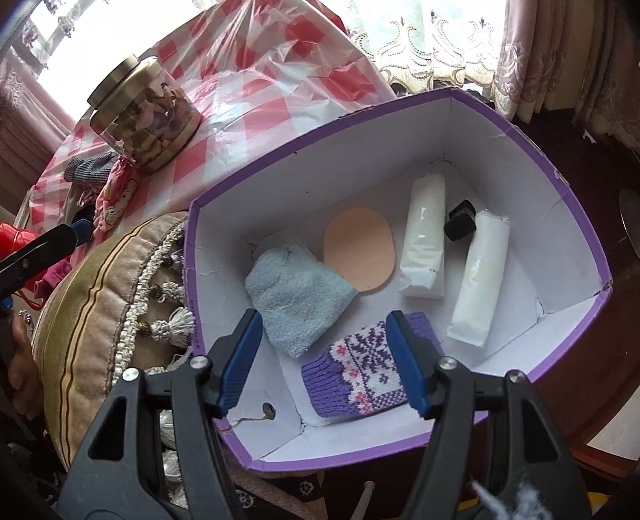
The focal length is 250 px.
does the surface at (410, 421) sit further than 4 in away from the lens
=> yes
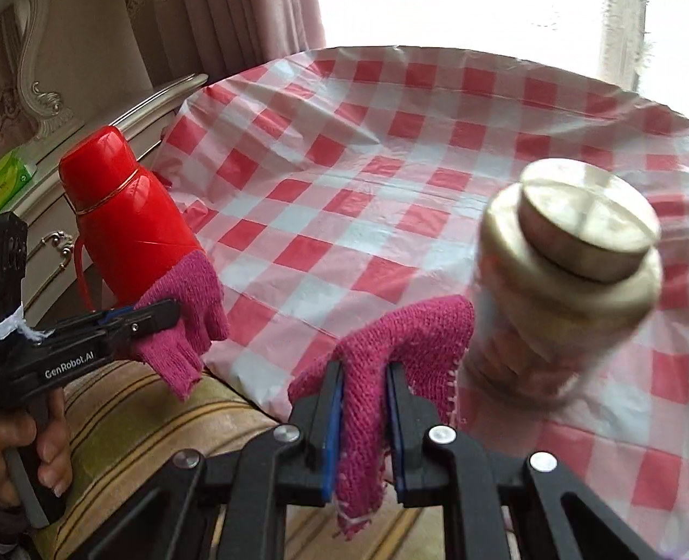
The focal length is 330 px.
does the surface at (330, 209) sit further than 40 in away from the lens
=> no
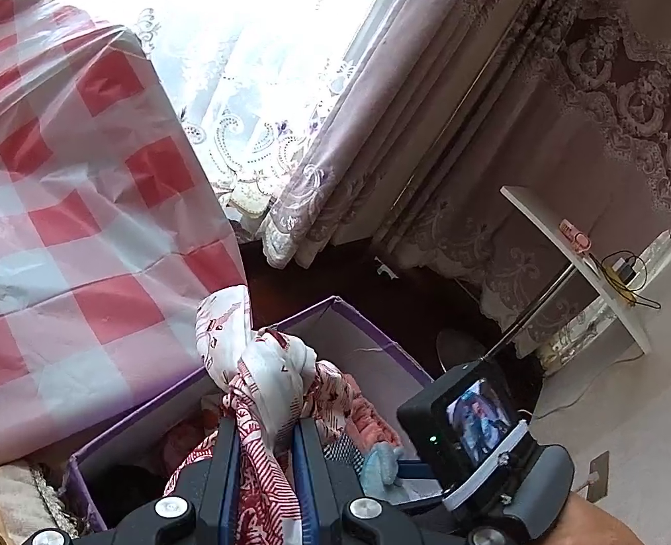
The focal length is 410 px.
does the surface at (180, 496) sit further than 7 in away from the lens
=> no
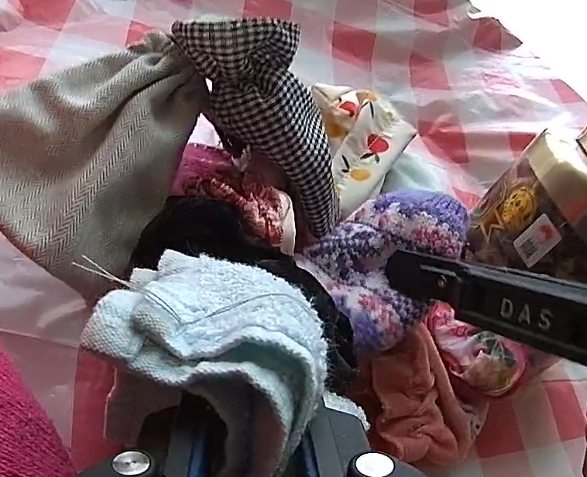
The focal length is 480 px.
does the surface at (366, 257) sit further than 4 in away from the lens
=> yes
